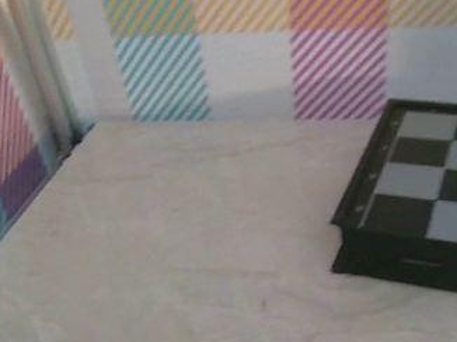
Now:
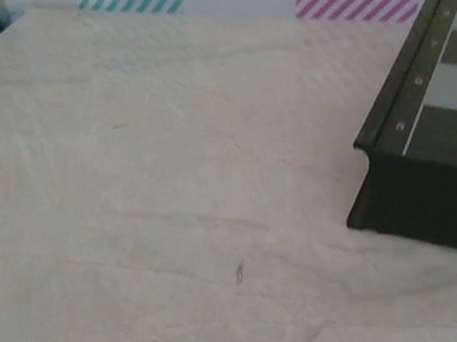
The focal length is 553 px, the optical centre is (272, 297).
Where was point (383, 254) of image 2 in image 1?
[354, 288]
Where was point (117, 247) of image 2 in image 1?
[184, 292]
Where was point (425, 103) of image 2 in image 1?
[375, 191]
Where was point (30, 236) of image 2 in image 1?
[127, 288]
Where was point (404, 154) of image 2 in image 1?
[360, 227]
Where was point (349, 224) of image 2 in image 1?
[333, 270]
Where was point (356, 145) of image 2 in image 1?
[332, 222]
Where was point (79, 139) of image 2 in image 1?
[149, 221]
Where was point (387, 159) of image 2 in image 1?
[351, 230]
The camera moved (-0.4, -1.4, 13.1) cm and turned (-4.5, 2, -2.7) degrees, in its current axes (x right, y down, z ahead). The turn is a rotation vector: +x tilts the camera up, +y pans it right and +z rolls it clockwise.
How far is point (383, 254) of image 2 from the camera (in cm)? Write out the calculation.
Same point in image 1: (354, 288)
Lens distortion: small
Without the rotation = (354, 288) rotated by (4.5, -2, 2.7) degrees = (336, 248)
Shift in x = 336 − 383 = -47 px
Pixels from centre = 336 − 272 = 64 px
Depth = (focal length × move right − pixels from centre × move ahead) / shift = (553 × (-0.4) − 64 × 13.1) / (-47) = (-221.2 − 838.4) / (-47) = -1059.6 / (-47) = 22.5 cm
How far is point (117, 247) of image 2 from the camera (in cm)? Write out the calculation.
Same point in image 1: (184, 292)
Lens distortion: small
Without the rotation = (184, 292) rotated by (4.5, -2, 2.7) degrees = (165, 244)
Shift in x = 165 − 117 = 48 px
Pixels from centre = 165 − 272 = -107 px
Depth = (focal length × move right − pixels from centre × move ahead) / shift = (553 × (-0.4) − (-107) × 13.1) / 48 = (-221.2 − (-1401.7)) / 48 = 1180.5 / 48 = 24.6 cm
